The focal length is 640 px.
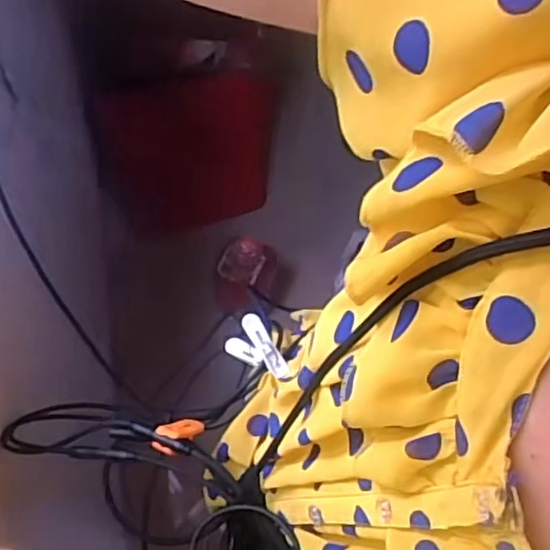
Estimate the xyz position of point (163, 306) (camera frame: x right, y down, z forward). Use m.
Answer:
(-0.241, 0.072, 1.377)

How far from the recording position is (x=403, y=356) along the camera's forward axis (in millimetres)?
269

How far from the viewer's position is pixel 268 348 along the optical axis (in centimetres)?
52.5

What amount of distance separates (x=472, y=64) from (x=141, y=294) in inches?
48.07

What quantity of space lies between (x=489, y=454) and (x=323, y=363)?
131mm

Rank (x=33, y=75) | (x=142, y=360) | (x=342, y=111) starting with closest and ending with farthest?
(x=342, y=111) < (x=33, y=75) < (x=142, y=360)

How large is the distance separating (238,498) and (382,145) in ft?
0.982

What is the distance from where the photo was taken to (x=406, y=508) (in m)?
0.299

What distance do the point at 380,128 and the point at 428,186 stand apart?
51mm

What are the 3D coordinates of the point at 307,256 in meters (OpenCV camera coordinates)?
(0.072, -0.037, 1.442)

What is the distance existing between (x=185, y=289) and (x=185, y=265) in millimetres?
52

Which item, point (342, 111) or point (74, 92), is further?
point (74, 92)

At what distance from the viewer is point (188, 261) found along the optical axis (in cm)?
138.5

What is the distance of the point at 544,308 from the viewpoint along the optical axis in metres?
0.223

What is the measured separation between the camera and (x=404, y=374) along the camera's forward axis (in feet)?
0.890

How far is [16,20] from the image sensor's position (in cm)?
90.2

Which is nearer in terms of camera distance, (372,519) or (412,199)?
(412,199)

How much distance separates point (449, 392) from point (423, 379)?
12mm

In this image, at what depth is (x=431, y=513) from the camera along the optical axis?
0.921 feet

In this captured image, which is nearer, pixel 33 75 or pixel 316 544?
pixel 316 544

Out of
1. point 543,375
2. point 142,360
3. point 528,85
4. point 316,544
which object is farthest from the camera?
point 142,360

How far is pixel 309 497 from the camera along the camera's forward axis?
0.393 metres

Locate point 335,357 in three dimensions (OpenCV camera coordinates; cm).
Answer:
(3.3, 4.6, 34.6)
